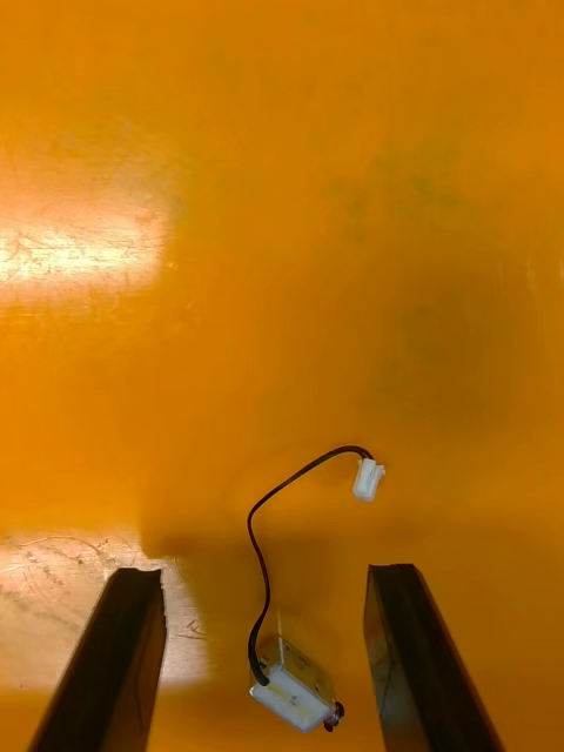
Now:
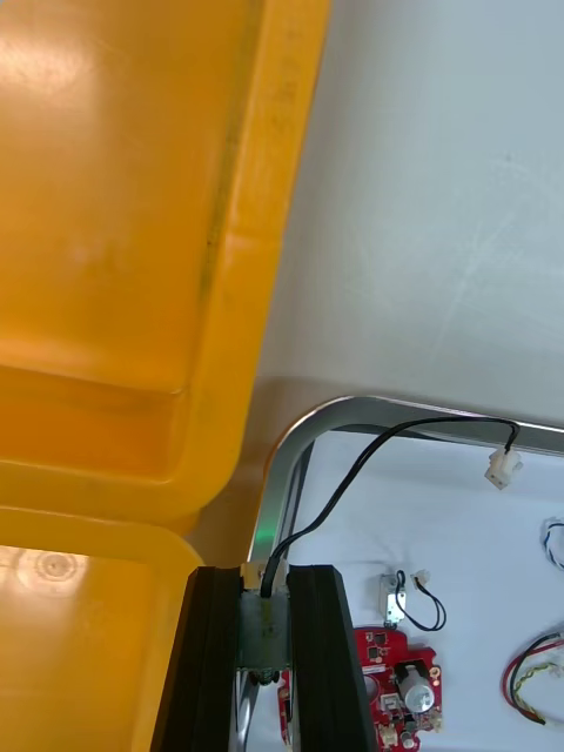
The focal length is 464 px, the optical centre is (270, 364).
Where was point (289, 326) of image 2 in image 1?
out of view
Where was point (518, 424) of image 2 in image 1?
out of view
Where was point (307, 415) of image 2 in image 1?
out of view
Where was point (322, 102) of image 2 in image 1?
out of view
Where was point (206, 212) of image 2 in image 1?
out of view
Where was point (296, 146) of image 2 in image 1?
out of view
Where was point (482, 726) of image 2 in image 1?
out of view
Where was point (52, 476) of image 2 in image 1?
out of view
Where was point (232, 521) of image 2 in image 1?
out of view
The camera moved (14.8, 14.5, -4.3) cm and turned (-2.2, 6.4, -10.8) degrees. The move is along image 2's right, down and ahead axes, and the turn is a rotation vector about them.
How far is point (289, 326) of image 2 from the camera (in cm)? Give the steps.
Same point in image 1: out of view, so can't triangulate
Depth ≈ 20.3 cm
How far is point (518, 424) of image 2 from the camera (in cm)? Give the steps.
Same point in image 1: out of view, so can't triangulate
Depth ≈ 19.0 cm
